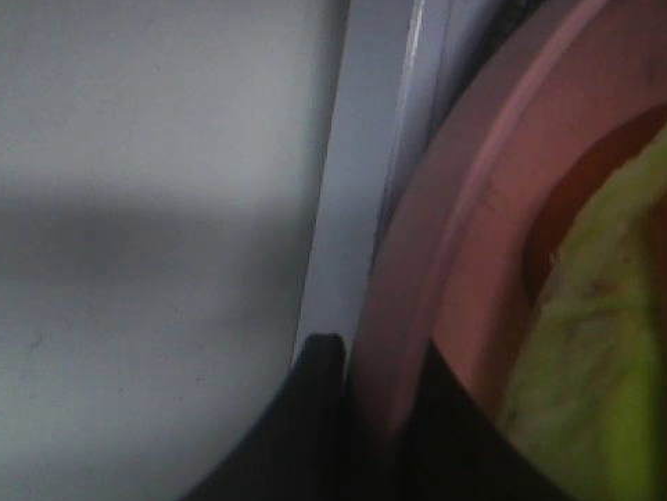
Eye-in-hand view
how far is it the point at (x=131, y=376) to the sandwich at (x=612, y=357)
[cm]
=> Approximately 11.1 centimetres.
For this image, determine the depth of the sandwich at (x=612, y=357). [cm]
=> Approximately 12.0 centimetres.
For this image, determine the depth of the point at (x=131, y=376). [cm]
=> Approximately 17.3 centimetres.
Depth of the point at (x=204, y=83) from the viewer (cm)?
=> Approximately 16.7 centimetres.
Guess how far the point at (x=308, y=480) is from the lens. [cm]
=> Approximately 7.6 centimetres.
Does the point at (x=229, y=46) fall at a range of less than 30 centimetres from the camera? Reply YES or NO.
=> YES.
